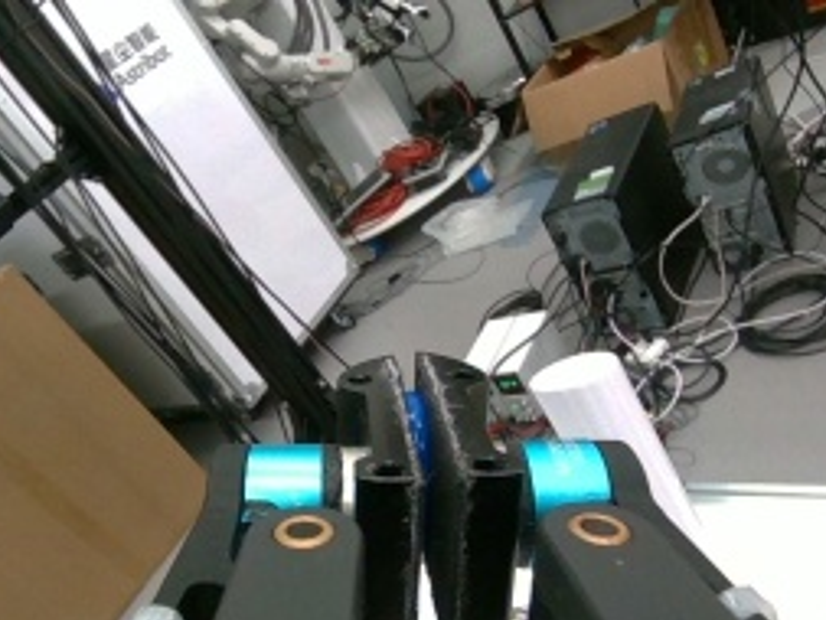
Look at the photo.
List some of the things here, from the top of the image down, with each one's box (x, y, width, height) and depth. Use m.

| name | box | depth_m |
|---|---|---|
| brown cardboard box | [522, 0, 206, 160] | 2.033 |
| white paper roll | [529, 352, 170, 186] | 0.155 |

